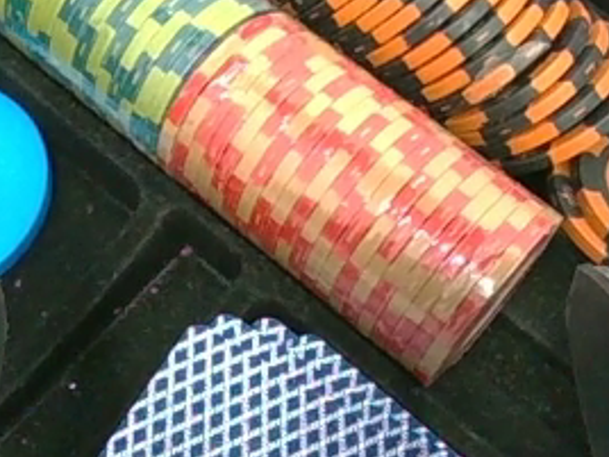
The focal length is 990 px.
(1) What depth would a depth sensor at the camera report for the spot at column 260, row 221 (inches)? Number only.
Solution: 7.1
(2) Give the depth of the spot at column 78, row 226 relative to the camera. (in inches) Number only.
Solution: 7.9
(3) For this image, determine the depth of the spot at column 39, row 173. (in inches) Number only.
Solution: 7.9
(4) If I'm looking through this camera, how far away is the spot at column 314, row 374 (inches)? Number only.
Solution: 6.9
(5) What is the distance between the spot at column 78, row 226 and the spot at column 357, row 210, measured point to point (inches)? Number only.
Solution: 2.4
